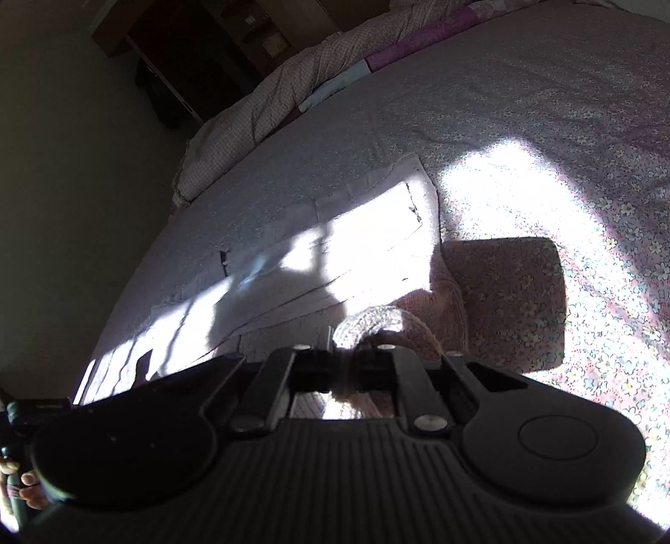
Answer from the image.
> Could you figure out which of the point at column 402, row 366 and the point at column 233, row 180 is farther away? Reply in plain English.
Probably the point at column 233, row 180.
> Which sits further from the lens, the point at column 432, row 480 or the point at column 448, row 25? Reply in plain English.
The point at column 448, row 25 is the farther one.
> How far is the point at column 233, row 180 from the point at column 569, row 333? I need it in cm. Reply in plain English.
86.5cm or so.
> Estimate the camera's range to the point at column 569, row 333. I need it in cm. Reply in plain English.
I'd estimate 13.3cm.
